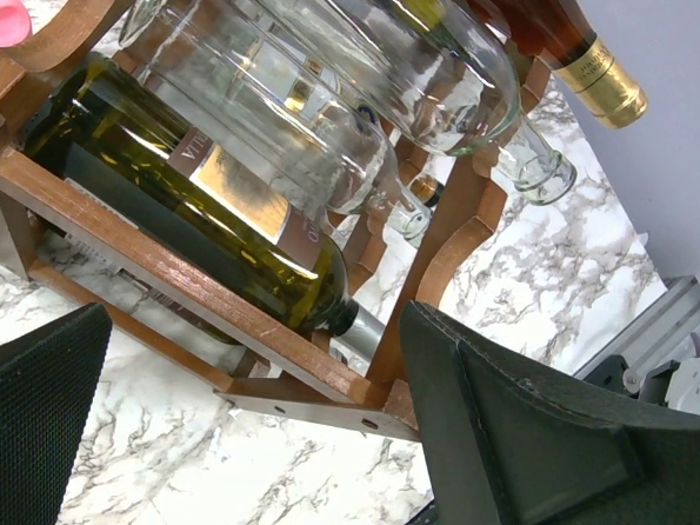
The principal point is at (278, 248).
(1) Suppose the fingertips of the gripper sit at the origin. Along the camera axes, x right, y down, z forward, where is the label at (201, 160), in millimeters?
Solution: (-34, -66, 125)
